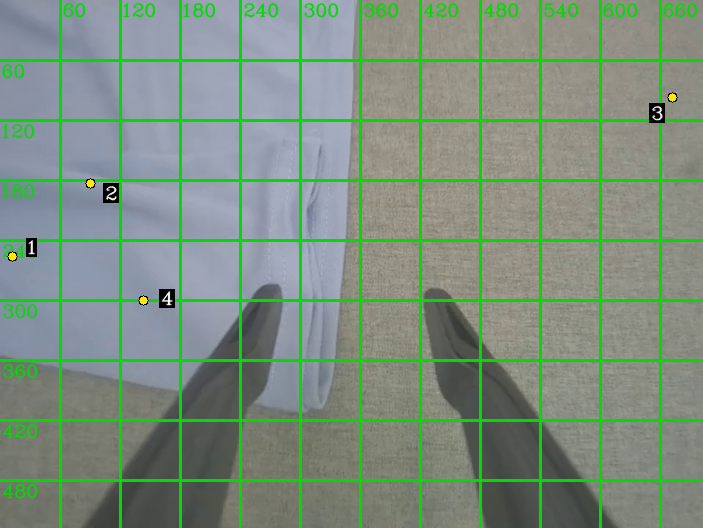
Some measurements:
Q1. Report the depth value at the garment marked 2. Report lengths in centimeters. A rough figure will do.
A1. 16

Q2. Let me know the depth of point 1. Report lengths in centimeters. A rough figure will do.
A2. 15

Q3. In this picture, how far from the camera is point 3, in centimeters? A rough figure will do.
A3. 20

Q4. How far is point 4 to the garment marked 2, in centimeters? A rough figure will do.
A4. 6

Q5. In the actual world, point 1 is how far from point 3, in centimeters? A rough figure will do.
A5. 35

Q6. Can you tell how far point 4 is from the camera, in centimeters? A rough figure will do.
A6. 15

